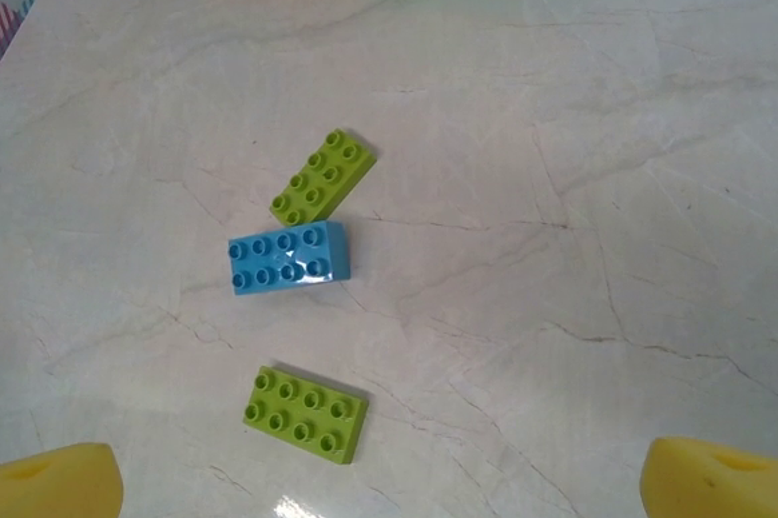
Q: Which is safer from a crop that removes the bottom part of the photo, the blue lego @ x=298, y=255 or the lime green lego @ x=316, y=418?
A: the blue lego
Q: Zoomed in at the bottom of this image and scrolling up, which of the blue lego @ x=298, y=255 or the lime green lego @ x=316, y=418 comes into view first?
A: the lime green lego
